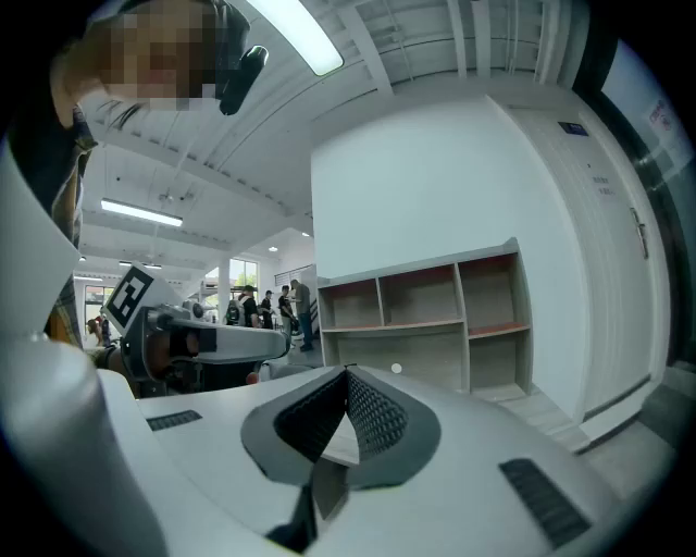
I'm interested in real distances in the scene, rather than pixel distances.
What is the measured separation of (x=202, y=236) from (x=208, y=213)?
34.98 inches

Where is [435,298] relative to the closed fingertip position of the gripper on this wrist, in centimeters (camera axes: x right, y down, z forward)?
(38.9, 2.0, 56.2)

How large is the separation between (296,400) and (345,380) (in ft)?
0.148

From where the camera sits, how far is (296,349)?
341.2 cm

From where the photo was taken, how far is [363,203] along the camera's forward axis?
850mm

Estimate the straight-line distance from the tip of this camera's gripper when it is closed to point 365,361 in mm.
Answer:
776

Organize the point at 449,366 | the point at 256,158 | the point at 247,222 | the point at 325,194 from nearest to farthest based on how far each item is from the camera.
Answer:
the point at 449,366, the point at 325,194, the point at 256,158, the point at 247,222

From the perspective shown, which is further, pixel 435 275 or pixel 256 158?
pixel 256 158

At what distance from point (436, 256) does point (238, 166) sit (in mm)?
2134

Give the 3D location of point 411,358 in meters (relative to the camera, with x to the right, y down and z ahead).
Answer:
(0.292, 0.354, 0.691)

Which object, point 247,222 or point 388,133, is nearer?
point 388,133

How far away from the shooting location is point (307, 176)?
1.798m

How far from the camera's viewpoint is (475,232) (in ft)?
1.971

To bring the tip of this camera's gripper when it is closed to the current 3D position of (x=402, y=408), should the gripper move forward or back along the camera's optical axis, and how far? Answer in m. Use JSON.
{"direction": "back", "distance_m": 0.048}

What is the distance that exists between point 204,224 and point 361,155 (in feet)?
9.437

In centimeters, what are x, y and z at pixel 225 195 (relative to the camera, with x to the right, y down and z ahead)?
(-163.7, -115.8, 172.2)

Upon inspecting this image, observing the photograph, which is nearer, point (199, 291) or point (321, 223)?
point (321, 223)

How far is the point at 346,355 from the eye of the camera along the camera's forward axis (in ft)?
2.759

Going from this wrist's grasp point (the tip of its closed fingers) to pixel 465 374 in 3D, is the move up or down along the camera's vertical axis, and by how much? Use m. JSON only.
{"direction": "down", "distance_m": 0.295}

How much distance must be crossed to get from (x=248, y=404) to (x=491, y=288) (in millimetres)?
823

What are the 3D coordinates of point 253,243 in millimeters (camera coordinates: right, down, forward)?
(-1786, -737, 2787)

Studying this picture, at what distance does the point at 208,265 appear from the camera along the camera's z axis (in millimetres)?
3344

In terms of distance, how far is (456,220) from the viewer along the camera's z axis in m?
0.641

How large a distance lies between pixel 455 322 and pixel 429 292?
0.195 meters

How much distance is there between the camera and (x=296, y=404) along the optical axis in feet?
0.206

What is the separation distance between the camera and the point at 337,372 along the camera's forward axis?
0.100 meters

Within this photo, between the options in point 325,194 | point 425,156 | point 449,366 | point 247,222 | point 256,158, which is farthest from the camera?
point 247,222
